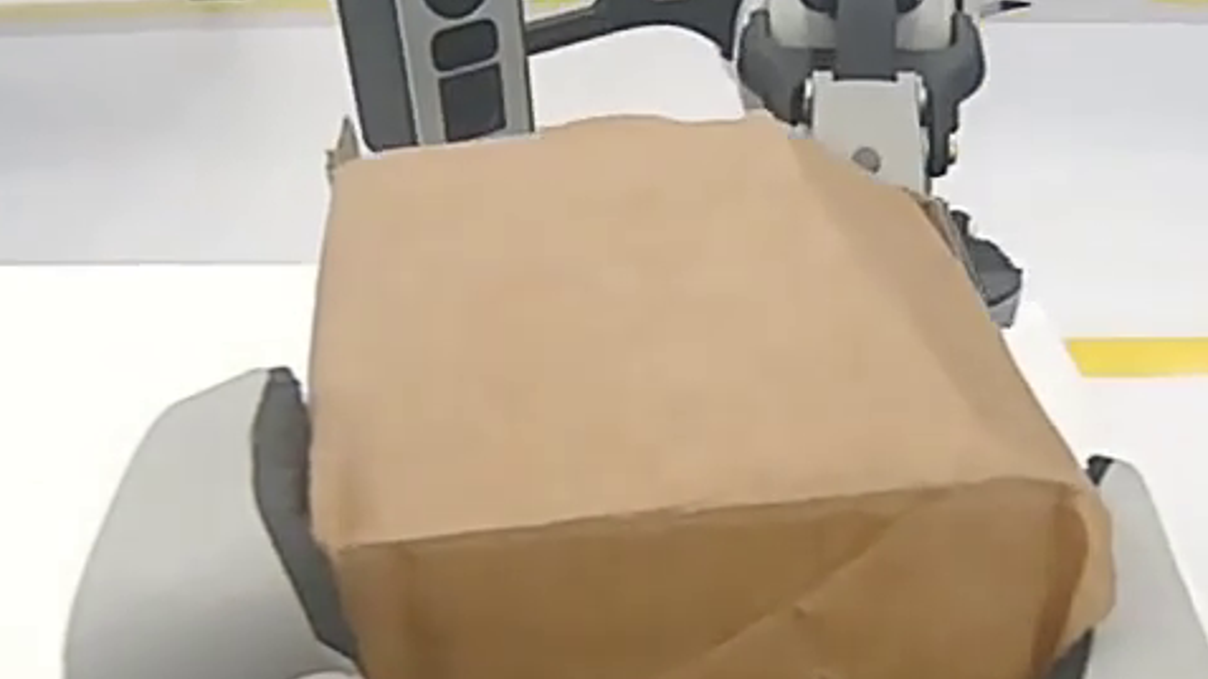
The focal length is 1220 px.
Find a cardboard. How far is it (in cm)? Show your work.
Pixel: (702, 515)
Edge pixels: (345, 601), (1109, 560)
Size in pixels = √((1109 - 345)² + (601 - 560)²) = 765 px
Actual size ≈ 6.3 cm
Depth = focal length · actual size / size in pixels = 1220 · 6.3 / 765 = 10.0 cm
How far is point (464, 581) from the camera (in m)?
0.10
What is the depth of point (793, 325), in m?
0.12
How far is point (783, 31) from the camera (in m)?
0.25
